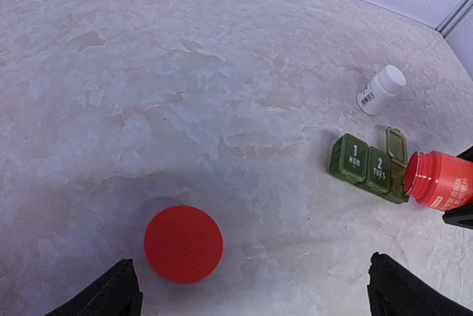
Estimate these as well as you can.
The vertical direction in the picture that takes the red-orange bottle @ (444, 182) to the small white bottle @ (388, 82) is up.
Against the small white bottle @ (388, 82), in depth from the camera, the round red cap @ (182, 238) is closer.
In image terms, the vertical direction the round red cap @ (182, 238) must move to reach the red-orange bottle @ (444, 182) is up.
direction to move the small white bottle @ (388, 82) to reach the round red cap @ (182, 238), left or right: left
The round red cap @ (182, 238), compared to the red-orange bottle @ (444, 182), appears on the left side in the image.
